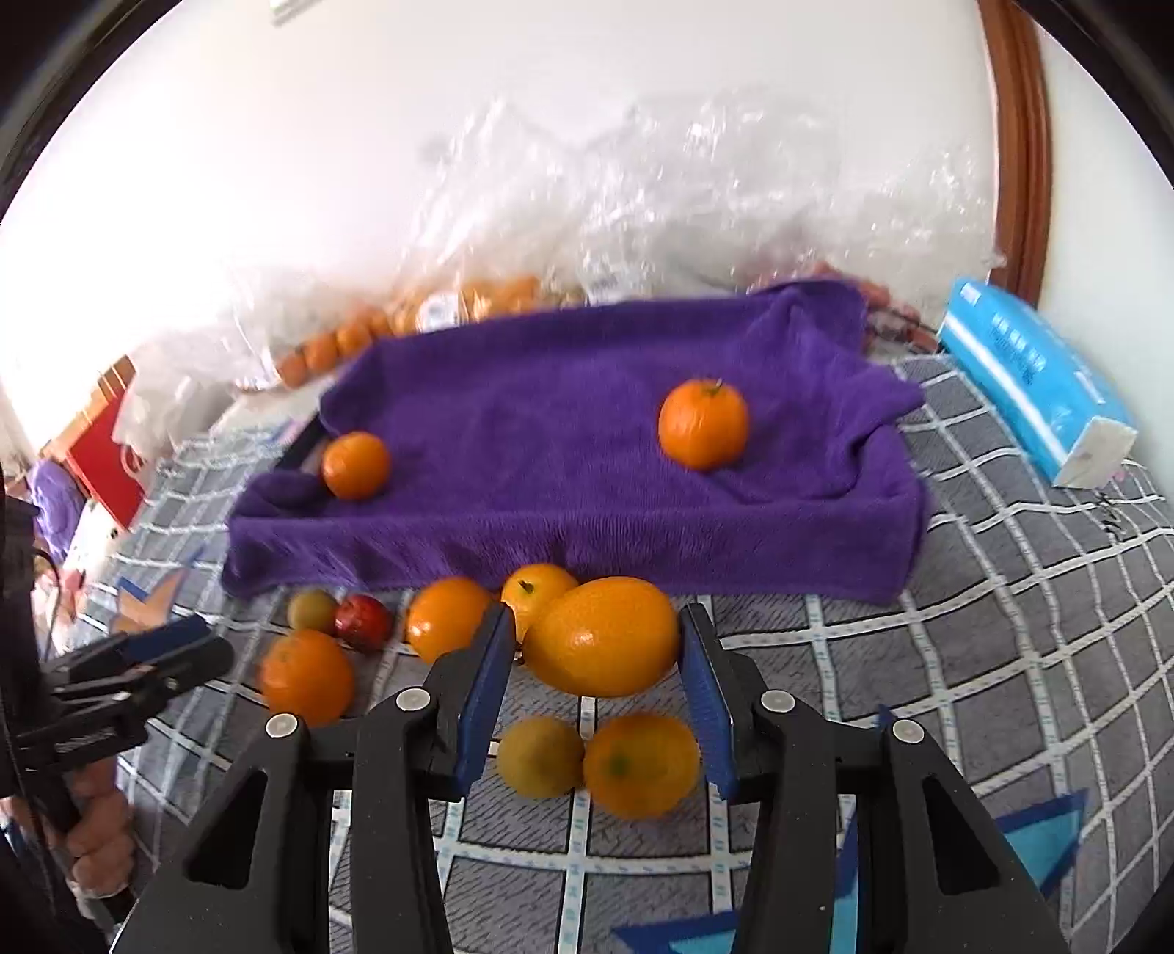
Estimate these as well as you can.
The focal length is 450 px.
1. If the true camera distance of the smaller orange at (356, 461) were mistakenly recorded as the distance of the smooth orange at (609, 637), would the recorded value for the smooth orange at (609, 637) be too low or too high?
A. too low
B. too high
B.
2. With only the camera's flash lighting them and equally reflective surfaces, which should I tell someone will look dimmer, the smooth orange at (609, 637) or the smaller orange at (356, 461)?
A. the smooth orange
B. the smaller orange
B.
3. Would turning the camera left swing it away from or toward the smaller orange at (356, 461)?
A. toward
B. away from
A.
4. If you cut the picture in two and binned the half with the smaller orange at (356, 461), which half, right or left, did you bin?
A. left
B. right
A.
